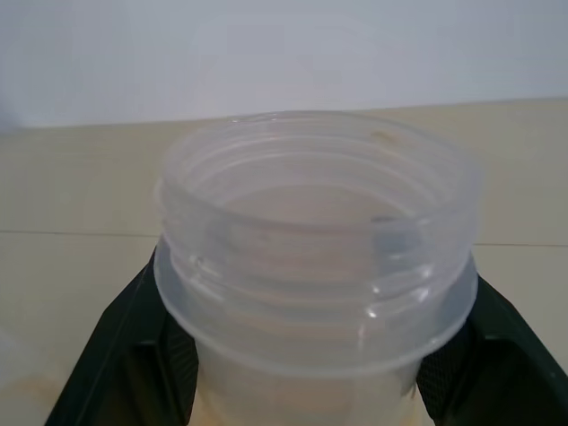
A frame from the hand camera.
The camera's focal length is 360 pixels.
### What distance separates point (97, 341) from the camera?
roughly 2 inches

### Tell me if point (167, 409) is nearer to the camera than 4 inches.
yes

### So how far is point (503, 308) from point (97, 341)?
roughly 3 inches

### depth from camera for point (419, 377)
roughly 3 inches

### I need to know: is point (522, 332) over 5.6 inches from the camera?
no

### Looking at this photo, what's the depth of point (190, 349)?
roughly 3 inches

### How long would a straight line from point (167, 409) to point (465, 389) be?
roughly 2 inches

